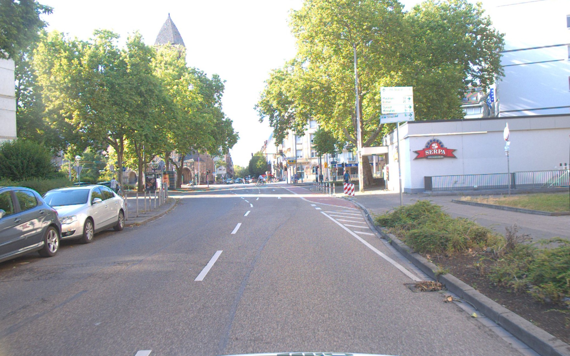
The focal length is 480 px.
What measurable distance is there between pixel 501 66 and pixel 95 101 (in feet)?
124

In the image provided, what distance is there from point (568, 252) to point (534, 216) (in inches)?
354

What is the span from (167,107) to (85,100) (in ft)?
47.0

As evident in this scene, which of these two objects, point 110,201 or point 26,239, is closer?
point 26,239

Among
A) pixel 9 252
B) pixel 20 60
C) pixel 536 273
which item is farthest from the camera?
pixel 20 60

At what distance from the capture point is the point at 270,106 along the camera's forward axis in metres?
47.4

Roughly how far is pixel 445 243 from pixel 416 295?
278 cm

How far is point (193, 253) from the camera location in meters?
9.98

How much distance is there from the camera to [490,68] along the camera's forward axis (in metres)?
42.4

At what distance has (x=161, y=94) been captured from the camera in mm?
57144

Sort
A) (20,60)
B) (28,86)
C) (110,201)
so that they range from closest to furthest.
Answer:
(20,60)
(110,201)
(28,86)

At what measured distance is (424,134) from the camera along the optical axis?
3064cm

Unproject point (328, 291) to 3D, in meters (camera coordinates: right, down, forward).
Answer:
(0.53, 1.51, 6.50)

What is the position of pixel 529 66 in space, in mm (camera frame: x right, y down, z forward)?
(22869, -9932, 45727)

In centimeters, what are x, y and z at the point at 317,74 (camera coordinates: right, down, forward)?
(230, -786, 3934)

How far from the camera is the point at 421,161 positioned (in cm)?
3071

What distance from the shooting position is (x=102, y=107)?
154ft

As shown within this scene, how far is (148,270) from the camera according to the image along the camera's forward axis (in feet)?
26.8

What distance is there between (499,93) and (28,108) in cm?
5295

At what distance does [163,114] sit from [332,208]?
40996mm

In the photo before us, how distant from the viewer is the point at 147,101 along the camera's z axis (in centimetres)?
5184

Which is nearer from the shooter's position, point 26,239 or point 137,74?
point 26,239

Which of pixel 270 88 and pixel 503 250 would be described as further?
pixel 270 88
